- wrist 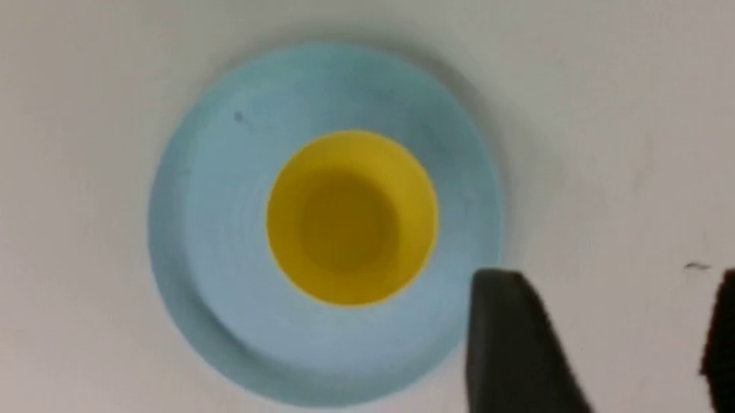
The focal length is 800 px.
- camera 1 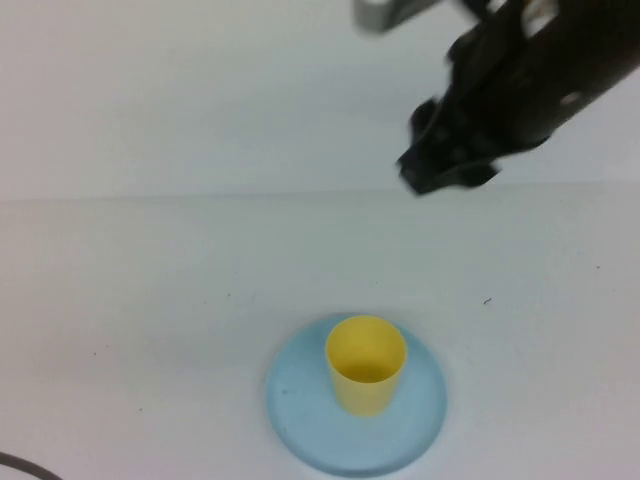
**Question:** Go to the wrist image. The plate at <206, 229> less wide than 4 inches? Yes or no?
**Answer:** no

